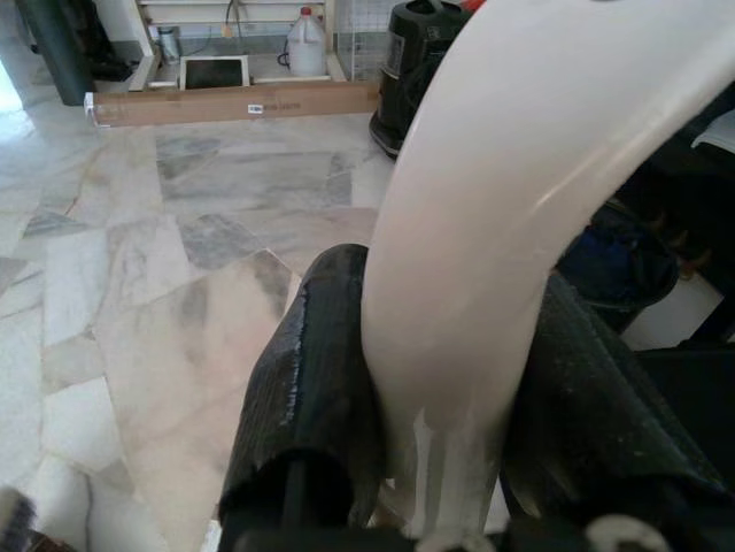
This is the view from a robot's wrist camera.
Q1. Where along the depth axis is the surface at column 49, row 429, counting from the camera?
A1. Around 80.9 cm.

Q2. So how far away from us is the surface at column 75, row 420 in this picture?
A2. Around 82.1 cm.

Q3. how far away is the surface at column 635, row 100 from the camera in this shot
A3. Around 7.4 cm.

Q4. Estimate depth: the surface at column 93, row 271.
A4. Around 107.2 cm.

